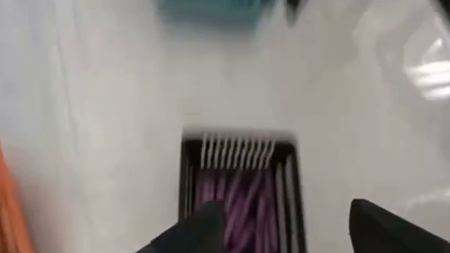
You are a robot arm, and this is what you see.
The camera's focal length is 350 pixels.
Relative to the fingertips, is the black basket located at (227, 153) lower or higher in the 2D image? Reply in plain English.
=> In the 2D image, the black basket located at (227, 153) appears higher than the fingertips.
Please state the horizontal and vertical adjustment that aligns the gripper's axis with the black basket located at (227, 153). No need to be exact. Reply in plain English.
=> The alignment correction needed for the black basket located at (227, 153) in the gripper's frame is 41 mm left and 65 mm down.
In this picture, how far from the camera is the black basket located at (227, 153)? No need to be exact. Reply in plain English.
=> The distance between the lens and the black basket located at (227, 153) is 360 mm.
